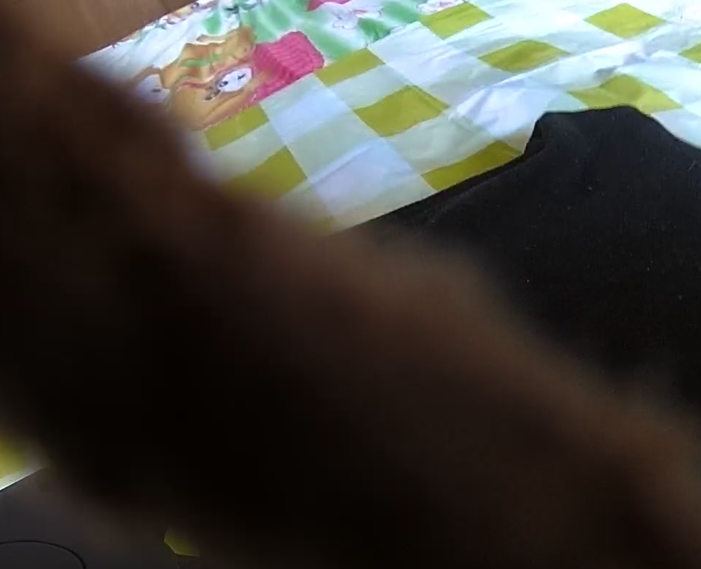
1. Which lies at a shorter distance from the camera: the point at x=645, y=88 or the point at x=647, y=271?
the point at x=647, y=271
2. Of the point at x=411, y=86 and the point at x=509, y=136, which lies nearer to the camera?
the point at x=509, y=136
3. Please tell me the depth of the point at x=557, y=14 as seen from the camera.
around 16.3 inches
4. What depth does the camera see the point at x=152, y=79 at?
around 25.2 inches
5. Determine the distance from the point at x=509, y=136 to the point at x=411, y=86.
around 4.6 inches
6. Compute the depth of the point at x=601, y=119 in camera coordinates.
around 9.3 inches
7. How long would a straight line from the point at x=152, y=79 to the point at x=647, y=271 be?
around 25.6 inches
